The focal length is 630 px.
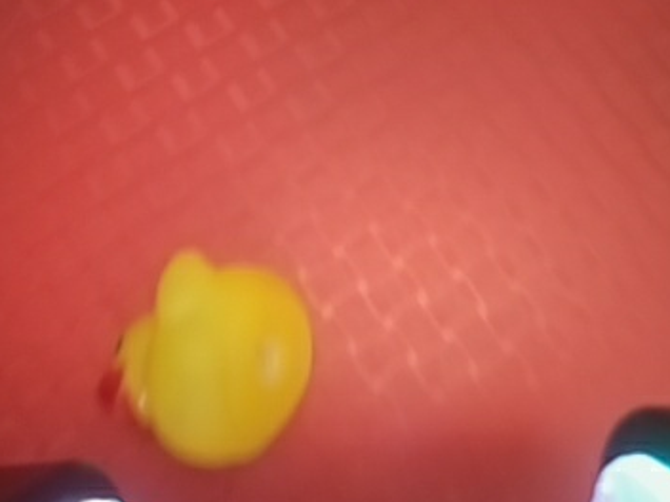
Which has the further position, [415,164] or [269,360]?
[415,164]

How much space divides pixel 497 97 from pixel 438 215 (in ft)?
0.093

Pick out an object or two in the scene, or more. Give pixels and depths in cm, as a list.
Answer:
- duck (221, 364): 9.5 cm

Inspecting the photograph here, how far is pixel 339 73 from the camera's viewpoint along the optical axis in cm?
12.8

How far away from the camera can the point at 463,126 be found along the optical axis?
0.414ft

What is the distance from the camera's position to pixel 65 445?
11.2 cm

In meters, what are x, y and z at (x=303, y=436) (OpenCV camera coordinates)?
(-0.006, 0.034, 0.113)

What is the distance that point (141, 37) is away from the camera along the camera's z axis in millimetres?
128

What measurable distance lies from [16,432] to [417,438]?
72 millimetres

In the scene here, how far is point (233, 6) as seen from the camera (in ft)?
0.427

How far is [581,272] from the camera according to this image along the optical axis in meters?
0.121

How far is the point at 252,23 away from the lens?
0.130 metres

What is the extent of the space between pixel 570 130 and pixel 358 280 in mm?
54

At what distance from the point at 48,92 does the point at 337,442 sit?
0.088 m

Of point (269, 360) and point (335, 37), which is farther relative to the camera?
point (335, 37)

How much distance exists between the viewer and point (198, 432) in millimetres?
94

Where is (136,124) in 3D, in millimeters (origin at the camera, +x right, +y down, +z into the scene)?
(-39, -25, 125)
